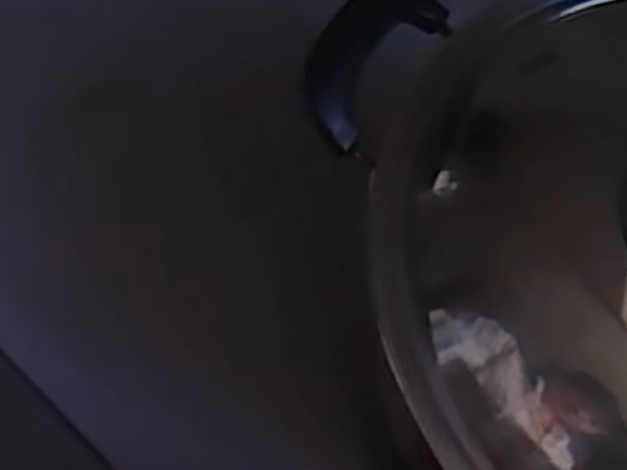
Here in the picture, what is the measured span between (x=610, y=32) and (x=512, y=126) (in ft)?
0.205

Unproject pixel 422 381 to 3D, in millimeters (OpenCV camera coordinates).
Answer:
(42, 57, 391)

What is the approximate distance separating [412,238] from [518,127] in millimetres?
77

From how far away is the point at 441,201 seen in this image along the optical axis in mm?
479

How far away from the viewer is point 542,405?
0.441m

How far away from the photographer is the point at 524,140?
1.623 ft

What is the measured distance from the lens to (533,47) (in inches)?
18.12

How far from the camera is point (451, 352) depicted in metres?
0.459

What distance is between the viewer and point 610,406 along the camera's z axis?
434 millimetres

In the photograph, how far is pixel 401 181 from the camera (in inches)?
18.43

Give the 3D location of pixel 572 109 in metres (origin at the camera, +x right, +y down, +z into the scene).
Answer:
(0.129, -0.065, 0.499)

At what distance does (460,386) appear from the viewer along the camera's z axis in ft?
1.479

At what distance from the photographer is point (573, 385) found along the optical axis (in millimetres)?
444

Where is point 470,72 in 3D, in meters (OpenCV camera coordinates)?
(0.074, -0.079, 0.463)
